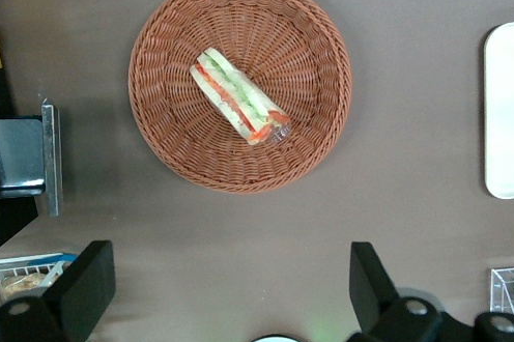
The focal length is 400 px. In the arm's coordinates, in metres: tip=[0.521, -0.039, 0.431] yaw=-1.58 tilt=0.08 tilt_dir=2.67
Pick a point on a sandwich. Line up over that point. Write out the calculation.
Sandwich: at (238, 94)
Spot straight below the gripper: (262, 99)
Gap right in the image ≈ -0.028 m
Gap up in the image ≈ 0.005 m
Image right, in the arm's axes = (cos(yaw), sin(yaw)) = (cos(-1.58), sin(-1.58)) = (-0.009, -1.000)
Image up, in the arm's axes = (-sin(yaw), cos(yaw)) = (1.000, -0.009)
Move = gap right × image right + gap up × image up = -0.028 × (-0.009, -1.000) + 0.005 × (1.000, -0.009) = (0.005, 0.028) m
Target = tip + move = (0.521, -0.039) + (0.005, 0.028) = (0.526, -0.011) m
Length of the move = √(0.005² + 0.028²) = 0.028 m
Lined up before moving (within 0.02 m)? 0.028 ≥ 0.02, so no
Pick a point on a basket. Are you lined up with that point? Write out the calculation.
Basket: at (169, 52)
Spot straight below the gripper: (262, 99)
Gap right in the image ≈ -0.131 m
Gap up in the image ≈ 0.051 m
Image right, in the arm's axes = (cos(yaw), sin(yaw)) = (cos(-1.58), sin(-1.58)) = (-0.009, -1.000)
Image up, in the arm's axes = (-sin(yaw), cos(yaw)) = (1.000, -0.009)
Move = gap right × image right + gap up × image up = -0.131 × (-0.009, -1.000) + 0.051 × (1.000, -0.009) = (0.052, 0.131) m
Target = tip + move = (0.521, -0.039) + (0.052, 0.131) = (0.573, 0.092) m
Length of the move = √(0.052² + 0.131²) = 0.141 m
Lined up (within 0.02 m)? 0.141 ≥ 0.02, so no
